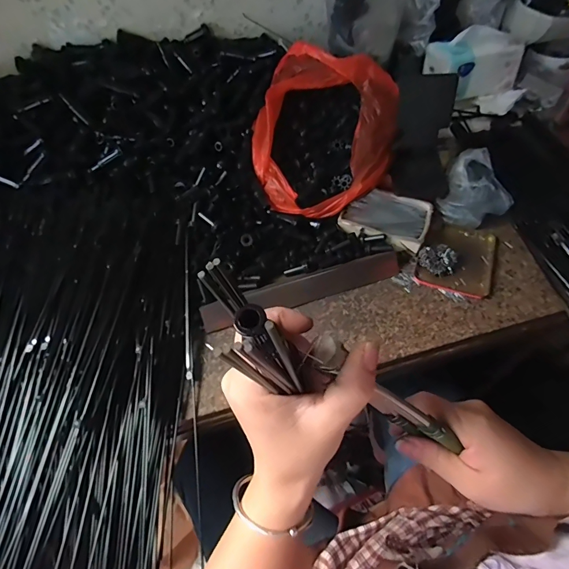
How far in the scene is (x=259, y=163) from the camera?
1.967ft

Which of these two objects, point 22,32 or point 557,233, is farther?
point 22,32

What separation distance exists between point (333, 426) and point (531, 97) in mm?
789

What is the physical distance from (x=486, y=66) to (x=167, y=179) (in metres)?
0.592

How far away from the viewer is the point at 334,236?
572mm

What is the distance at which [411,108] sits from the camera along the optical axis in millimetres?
577

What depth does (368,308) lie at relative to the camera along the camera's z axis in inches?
21.19

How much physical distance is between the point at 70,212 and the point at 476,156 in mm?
617

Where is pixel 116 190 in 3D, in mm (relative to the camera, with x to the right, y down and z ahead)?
(-262, -146, 599)

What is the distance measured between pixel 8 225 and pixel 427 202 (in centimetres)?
59.0

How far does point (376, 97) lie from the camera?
585 millimetres

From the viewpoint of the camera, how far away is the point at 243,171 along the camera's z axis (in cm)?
60.7

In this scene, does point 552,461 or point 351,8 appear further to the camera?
point 351,8

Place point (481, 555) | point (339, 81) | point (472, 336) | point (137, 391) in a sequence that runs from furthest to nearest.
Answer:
point (339, 81) > point (472, 336) > point (137, 391) > point (481, 555)

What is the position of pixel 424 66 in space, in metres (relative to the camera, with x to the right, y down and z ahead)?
(0.267, -0.414, 0.738)

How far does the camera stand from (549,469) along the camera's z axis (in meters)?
0.261

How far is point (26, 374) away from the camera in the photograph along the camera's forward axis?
43.5 centimetres

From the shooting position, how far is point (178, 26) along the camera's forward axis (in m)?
0.714

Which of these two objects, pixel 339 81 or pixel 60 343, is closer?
pixel 60 343

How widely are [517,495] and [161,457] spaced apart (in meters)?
0.349

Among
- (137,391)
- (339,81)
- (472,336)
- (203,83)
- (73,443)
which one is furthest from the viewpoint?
(203,83)

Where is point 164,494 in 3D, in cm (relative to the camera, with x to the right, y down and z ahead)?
(-13.1, 23.1, 42.3)

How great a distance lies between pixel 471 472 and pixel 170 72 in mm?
740
